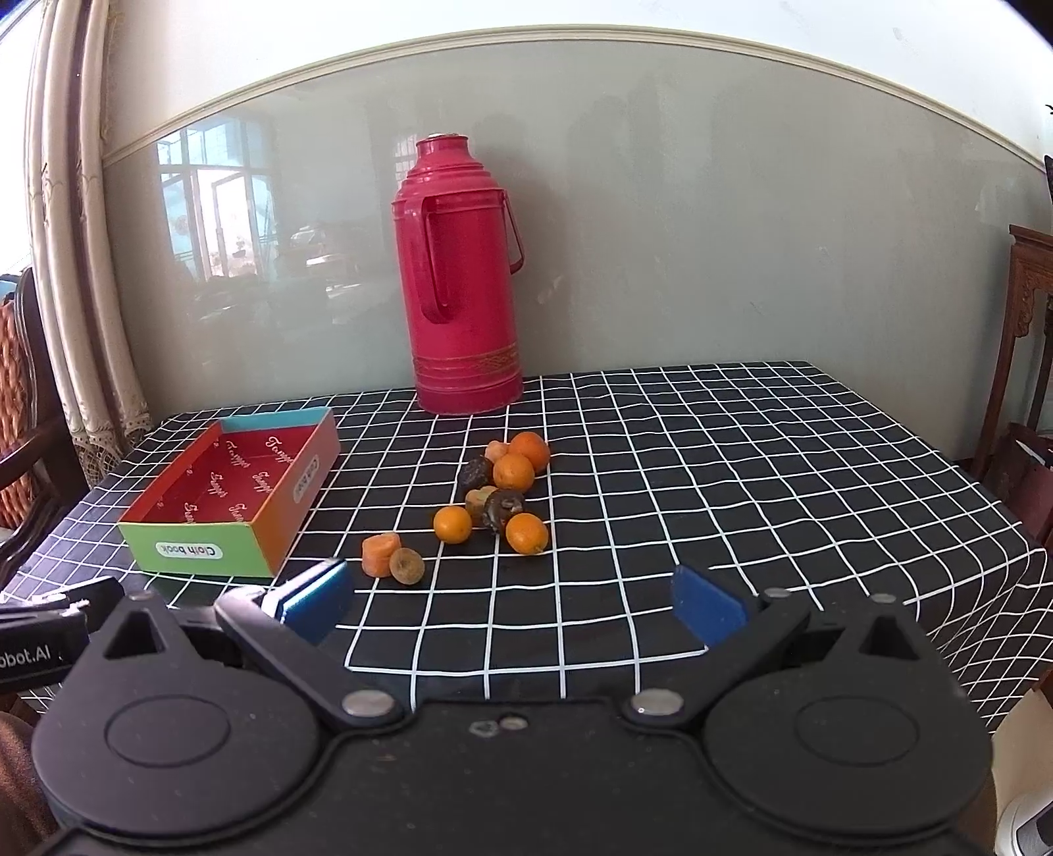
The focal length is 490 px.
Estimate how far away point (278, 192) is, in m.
0.621
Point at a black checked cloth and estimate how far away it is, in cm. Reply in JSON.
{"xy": [762, 471], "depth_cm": 43.9}
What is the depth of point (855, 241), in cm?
63.0
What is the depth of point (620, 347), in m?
0.726
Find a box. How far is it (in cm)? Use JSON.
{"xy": [224, 509], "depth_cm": 44.9}
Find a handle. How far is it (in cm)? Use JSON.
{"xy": [506, 203], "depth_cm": 55.6}
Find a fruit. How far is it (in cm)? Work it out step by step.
Pixel: (524, 533)
Endpoints: (516, 515), (537, 553)
Apparent size = √((537 - 516)² + (553 - 515)²) = 43 px
Actual size ≈ 3.3 cm
Distance = focal length · actual size / apparent size = 490 · 3.3 / 43 = 37.6 cm
